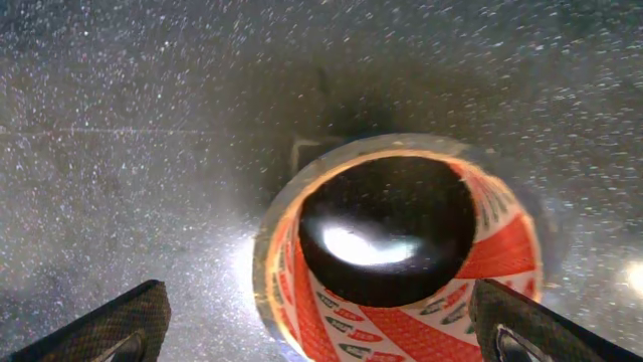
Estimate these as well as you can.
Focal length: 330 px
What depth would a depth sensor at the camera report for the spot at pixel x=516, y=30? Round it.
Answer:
15 centimeters
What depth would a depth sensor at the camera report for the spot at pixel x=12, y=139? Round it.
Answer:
18 centimeters
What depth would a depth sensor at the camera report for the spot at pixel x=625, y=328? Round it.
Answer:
16 centimeters
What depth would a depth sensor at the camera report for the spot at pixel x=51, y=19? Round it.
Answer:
17 centimeters
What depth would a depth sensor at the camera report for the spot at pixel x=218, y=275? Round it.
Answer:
18 centimeters
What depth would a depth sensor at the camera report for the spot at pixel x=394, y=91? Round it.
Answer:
16 centimeters
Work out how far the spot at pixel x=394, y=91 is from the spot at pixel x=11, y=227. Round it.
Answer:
24 centimeters
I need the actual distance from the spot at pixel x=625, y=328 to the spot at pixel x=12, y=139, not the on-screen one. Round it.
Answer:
34 centimeters
